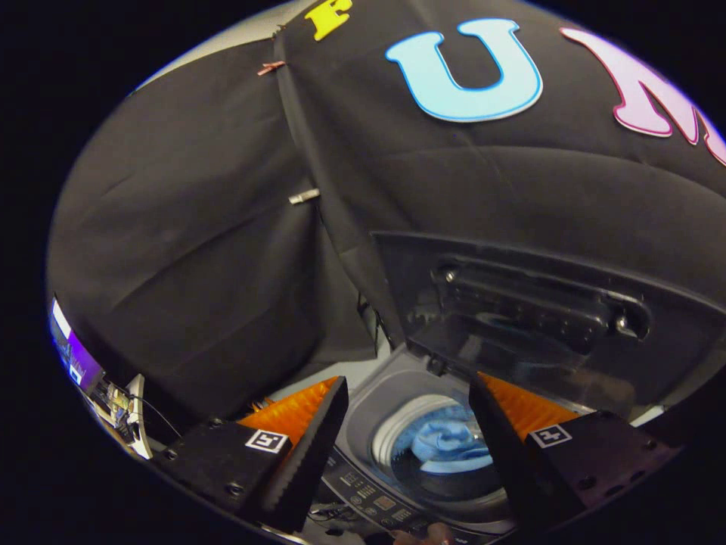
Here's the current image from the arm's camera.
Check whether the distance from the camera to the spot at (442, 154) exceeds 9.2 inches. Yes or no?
yes
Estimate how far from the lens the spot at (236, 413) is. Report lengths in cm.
80.3 centimeters
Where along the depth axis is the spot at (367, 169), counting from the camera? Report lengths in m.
0.649 meters
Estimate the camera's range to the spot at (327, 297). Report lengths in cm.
98.3 centimeters
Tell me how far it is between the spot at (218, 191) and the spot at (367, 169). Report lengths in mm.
486 millimeters
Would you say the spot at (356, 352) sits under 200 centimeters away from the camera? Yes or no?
yes
